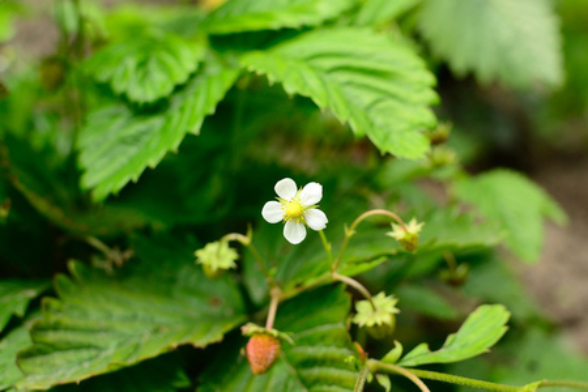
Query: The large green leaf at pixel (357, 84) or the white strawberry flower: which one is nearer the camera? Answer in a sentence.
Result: Between the large green leaf at pixel (357, 84) and the white strawberry flower, the one more in the foreground is the white strawberry flower.
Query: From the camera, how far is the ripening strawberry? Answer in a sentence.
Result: The camera sees the ripening strawberry at a depth of 8 in.
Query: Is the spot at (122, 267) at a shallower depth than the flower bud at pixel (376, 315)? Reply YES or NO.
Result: NO
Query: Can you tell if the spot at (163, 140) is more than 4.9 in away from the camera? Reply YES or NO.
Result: YES
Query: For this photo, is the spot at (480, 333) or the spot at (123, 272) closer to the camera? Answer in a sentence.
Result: Of the spot at (123, 272) and the spot at (480, 333), the one nearer the lens is the spot at (480, 333).
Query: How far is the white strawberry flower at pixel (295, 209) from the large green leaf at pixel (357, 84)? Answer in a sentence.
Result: Measured in 3D, the distance from the white strawberry flower at pixel (295, 209) to the large green leaf at pixel (357, 84) is 2 in.
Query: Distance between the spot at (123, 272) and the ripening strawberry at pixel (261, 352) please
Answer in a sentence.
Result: A straight line from the spot at (123, 272) to the ripening strawberry at pixel (261, 352) would be 2 in long.
